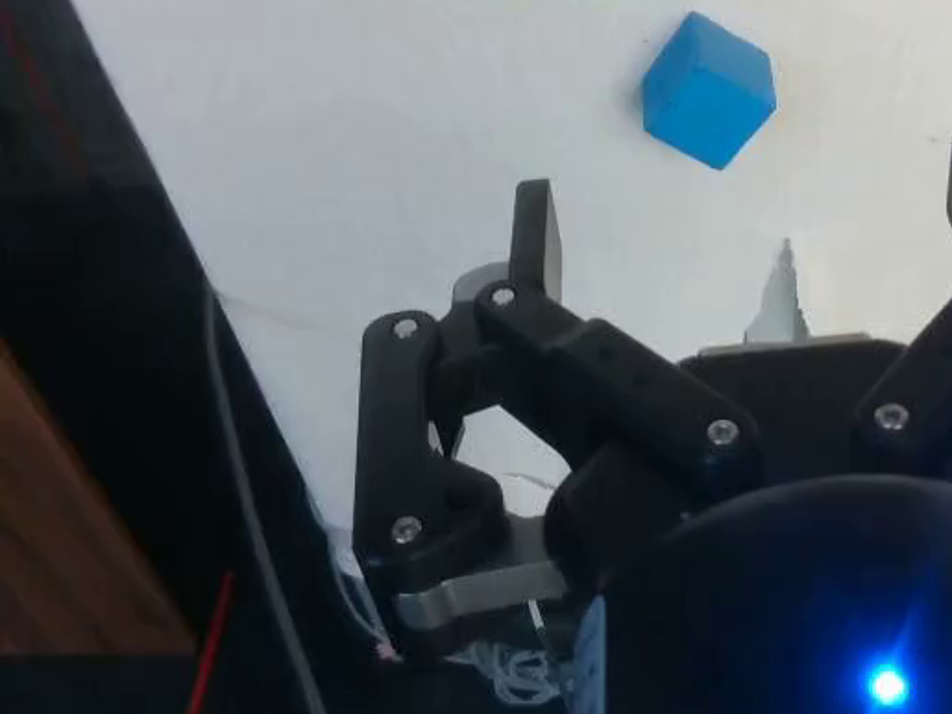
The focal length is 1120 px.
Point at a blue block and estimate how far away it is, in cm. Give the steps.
Position in the image: (708, 95)
Endpoints: (677, 148), (741, 40)
Size in pixels = √((741 - 677)² + (148 - 40)²) = 126 px
Real size ≈ 6.3 cm
Depth = focal length · real size / size in pixels = 1120 · 6.3 / 126 = 56.0 cm
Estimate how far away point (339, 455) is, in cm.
87.1
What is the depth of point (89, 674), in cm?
119.1
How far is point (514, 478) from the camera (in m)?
0.884
